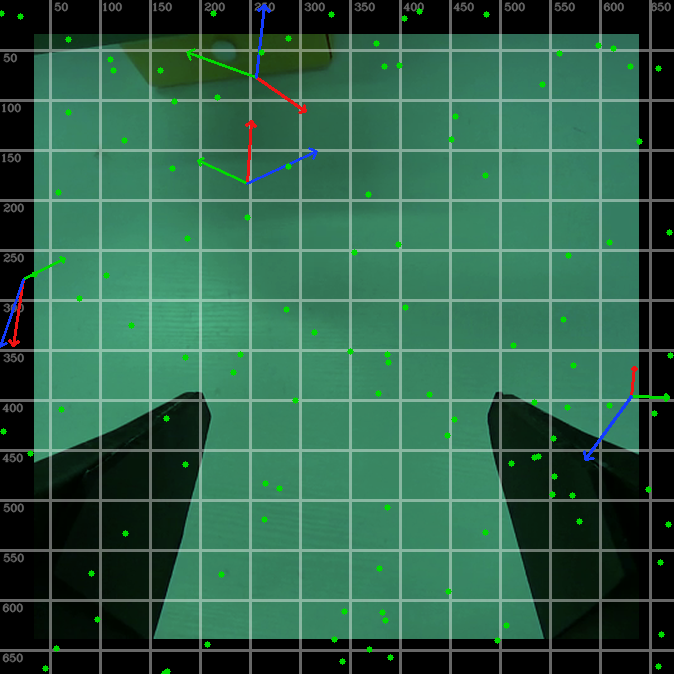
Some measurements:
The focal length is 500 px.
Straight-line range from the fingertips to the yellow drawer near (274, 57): 40.6 cm.
